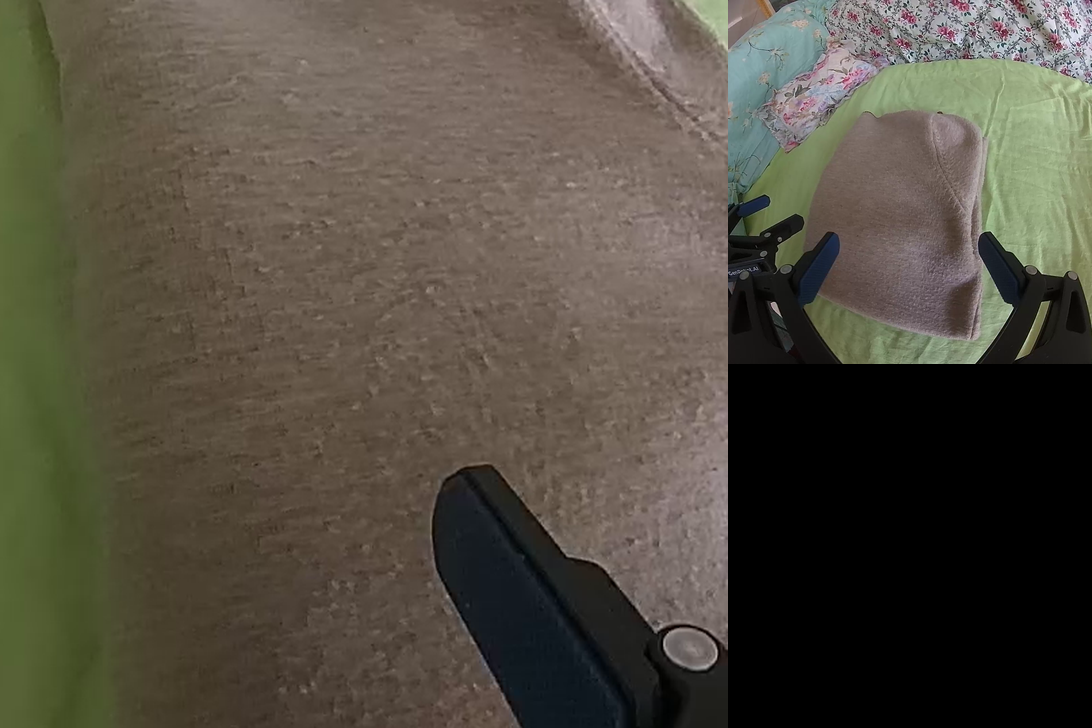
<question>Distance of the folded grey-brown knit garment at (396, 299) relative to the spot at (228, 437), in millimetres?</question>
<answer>48</answer>
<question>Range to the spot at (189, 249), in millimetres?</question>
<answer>181</answer>
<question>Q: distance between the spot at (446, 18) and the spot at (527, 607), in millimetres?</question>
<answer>207</answer>
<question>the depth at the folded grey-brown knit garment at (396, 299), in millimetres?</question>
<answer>185</answer>
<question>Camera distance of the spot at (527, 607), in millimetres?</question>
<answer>90</answer>
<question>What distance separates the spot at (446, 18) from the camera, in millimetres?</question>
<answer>248</answer>
